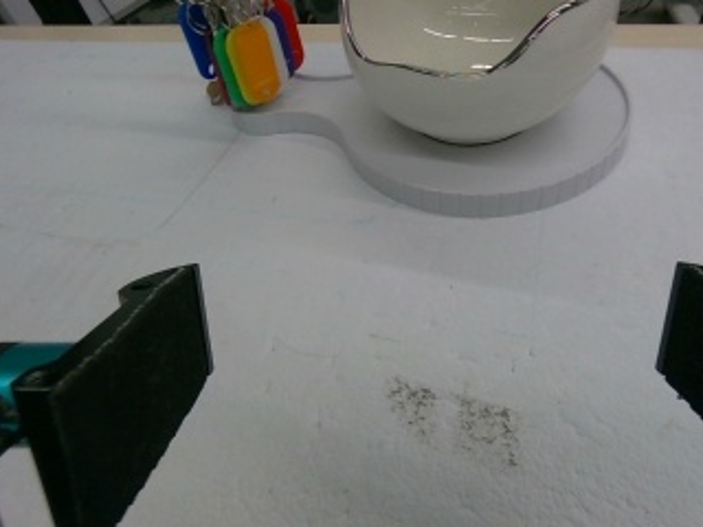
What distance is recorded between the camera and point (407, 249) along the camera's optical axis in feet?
0.77

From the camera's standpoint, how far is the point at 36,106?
1.349ft

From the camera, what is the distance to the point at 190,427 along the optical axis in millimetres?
192

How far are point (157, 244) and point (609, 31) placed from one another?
24.9 cm

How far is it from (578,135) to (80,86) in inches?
15.93

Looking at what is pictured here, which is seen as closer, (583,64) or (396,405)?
(396,405)

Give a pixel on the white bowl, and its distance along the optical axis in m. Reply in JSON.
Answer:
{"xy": [480, 75], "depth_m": 0.196}

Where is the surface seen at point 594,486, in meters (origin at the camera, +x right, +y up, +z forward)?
(0.080, -0.073, 0.151)

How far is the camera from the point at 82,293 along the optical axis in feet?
0.83

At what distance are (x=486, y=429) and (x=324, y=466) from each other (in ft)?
0.20

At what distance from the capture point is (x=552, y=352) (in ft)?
0.60

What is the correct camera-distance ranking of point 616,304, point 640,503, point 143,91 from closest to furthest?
point 640,503 < point 616,304 < point 143,91

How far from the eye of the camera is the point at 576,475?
0.15m

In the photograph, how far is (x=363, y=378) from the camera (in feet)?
0.63

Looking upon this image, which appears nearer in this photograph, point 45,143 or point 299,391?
point 299,391

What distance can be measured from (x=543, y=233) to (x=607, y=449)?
0.10 m

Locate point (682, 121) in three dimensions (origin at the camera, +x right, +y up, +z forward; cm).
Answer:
(19.0, 8.1, 26.0)

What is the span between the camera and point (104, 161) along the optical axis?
336 mm
